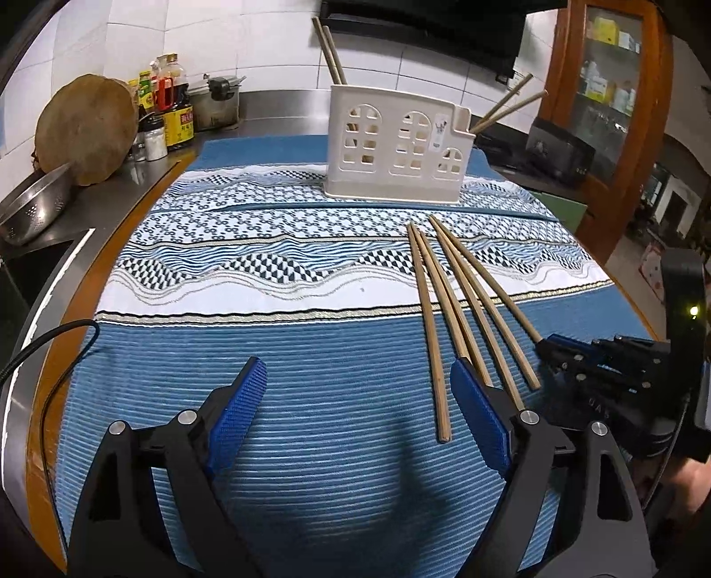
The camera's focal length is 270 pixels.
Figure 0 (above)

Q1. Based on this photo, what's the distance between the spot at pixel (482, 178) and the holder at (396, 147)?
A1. 302 mm

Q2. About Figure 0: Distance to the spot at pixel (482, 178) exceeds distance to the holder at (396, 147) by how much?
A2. 205 mm

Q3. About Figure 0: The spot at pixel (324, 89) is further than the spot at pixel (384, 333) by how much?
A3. 681 mm

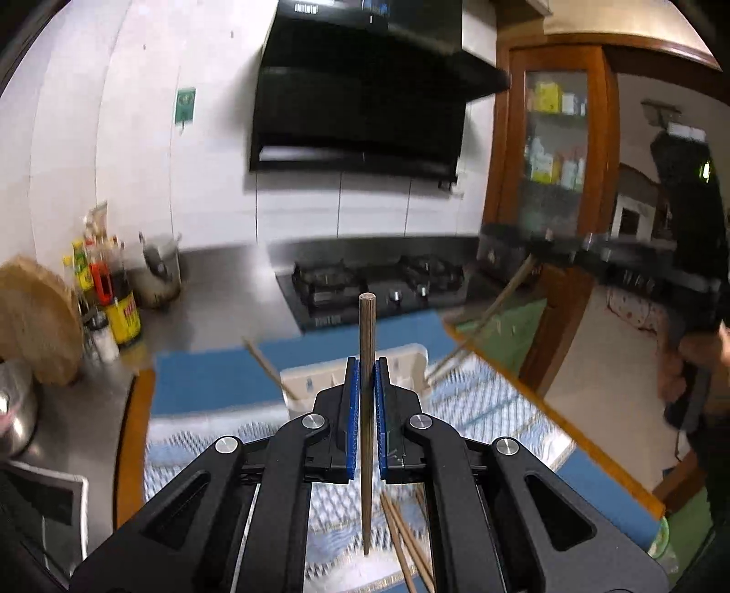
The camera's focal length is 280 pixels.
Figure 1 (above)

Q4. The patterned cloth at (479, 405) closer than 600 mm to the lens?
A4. Yes

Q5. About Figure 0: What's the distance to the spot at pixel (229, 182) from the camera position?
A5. 350 mm

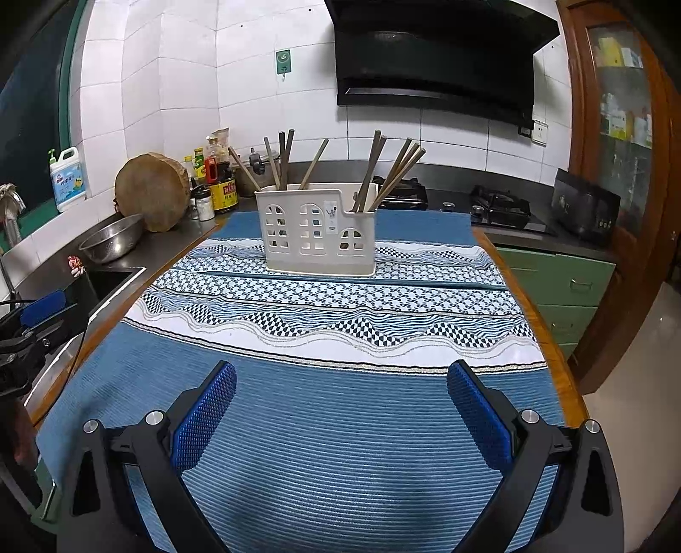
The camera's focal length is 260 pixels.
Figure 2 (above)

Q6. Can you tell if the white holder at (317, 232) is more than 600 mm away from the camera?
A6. No

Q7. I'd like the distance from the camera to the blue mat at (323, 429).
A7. 222 mm

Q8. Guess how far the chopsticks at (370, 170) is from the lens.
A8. 309 mm

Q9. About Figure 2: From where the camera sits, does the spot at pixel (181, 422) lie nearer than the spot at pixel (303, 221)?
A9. Yes

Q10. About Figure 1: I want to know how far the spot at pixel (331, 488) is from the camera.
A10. 311 mm

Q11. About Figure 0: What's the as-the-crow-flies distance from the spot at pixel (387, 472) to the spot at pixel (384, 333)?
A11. 100 mm

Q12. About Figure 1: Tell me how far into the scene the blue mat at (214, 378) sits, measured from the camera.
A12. 461 mm

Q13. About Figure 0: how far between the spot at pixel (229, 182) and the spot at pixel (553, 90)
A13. 1626 mm

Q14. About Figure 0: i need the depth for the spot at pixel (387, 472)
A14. 127 mm

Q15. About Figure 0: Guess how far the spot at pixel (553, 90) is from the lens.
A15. 890 mm

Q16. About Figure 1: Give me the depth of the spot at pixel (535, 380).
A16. 1280 mm

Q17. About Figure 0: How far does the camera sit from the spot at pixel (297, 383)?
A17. 162 mm

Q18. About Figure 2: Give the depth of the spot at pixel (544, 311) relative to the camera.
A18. 769 mm

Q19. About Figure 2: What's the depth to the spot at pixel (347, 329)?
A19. 337 mm

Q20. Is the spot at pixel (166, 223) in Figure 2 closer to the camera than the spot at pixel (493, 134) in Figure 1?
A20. Yes

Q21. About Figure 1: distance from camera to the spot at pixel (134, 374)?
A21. 443 mm

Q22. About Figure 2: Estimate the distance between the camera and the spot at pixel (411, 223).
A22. 605 mm

